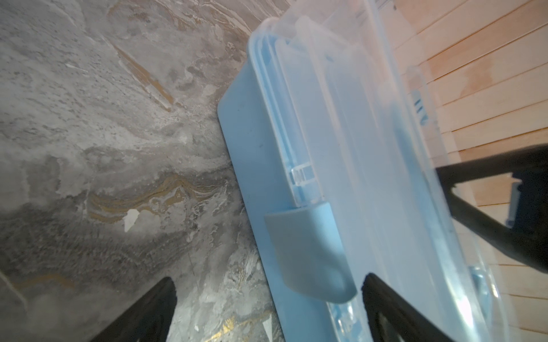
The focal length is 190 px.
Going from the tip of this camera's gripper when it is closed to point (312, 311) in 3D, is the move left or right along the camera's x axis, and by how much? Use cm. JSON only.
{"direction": "right", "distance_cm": 3.0}

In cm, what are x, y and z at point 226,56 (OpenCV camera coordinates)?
(-4.4, -11.5, 19.8)

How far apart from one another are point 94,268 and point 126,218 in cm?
2.7

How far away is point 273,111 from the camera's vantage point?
0.357 ft

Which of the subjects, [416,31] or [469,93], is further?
[416,31]

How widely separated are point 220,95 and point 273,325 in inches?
7.75

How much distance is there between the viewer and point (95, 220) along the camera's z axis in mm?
109

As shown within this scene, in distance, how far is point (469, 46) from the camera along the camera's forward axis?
46.2cm

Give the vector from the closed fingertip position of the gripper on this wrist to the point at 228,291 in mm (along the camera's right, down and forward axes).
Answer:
(-30, 31, 52)

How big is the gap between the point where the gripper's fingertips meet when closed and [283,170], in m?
0.06

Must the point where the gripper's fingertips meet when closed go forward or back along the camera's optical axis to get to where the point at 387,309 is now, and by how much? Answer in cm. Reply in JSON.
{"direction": "back", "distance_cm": 2.0}

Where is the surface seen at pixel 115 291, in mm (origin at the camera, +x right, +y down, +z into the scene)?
(-86, 61, 108)

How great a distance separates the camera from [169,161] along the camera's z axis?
0.464ft

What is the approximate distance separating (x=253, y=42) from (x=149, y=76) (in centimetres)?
9.0

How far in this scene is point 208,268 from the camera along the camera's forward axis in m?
0.14

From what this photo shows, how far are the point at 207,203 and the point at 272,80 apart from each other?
0.10 meters

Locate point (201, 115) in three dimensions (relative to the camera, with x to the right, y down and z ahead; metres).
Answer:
(-0.058, -0.049, 0.166)

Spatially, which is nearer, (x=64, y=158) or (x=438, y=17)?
(x=64, y=158)

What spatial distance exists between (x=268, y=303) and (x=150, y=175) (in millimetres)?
135

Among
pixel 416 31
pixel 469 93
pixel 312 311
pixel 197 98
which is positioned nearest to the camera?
pixel 312 311

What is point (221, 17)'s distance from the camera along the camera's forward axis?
0.21 meters

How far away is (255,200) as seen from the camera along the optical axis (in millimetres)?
156

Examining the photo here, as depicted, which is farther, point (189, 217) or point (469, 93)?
point (469, 93)

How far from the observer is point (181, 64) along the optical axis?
165 millimetres

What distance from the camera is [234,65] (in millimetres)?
202

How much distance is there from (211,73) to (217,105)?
30 mm

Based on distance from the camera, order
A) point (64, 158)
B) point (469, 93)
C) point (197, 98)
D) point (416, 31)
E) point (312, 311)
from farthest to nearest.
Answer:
point (416, 31) → point (469, 93) → point (197, 98) → point (312, 311) → point (64, 158)
